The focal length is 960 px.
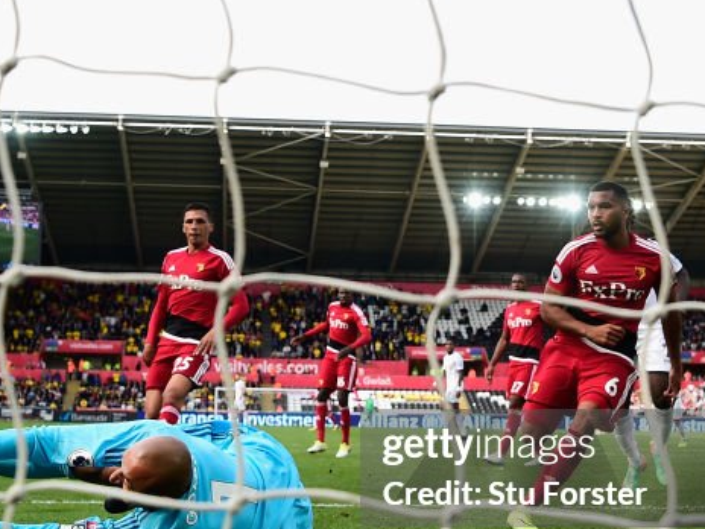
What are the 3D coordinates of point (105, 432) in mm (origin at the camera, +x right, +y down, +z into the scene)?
(-1051, 717, 3973)

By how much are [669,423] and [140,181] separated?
2330cm

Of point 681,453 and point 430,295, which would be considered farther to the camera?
point 681,453

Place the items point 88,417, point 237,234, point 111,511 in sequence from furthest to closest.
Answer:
1. point 88,417
2. point 111,511
3. point 237,234

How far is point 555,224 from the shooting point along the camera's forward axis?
33.0 meters

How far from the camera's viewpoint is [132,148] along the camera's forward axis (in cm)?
2698

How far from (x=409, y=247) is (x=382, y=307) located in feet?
9.81

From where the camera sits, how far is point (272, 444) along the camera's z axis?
4.04m

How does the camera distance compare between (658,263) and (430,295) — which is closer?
(430,295)

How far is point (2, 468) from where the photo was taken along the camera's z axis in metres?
4.03

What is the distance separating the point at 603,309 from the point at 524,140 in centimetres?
2578

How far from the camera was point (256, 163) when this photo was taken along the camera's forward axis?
92.1ft

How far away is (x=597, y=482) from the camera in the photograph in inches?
271

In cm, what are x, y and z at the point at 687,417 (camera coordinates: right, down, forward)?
(545, 255, 1674)

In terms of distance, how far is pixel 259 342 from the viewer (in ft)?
98.7

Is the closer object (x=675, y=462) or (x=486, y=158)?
(x=675, y=462)

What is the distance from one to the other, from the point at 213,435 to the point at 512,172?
85.2 ft

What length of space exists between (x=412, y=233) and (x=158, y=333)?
25763 millimetres

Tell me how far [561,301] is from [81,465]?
8.23 feet

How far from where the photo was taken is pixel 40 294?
31.5 m

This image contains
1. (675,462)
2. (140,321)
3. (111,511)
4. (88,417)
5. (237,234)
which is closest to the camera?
(237,234)

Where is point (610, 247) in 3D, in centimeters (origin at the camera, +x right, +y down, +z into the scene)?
(135, -8, 540)

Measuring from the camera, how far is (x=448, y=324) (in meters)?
33.3
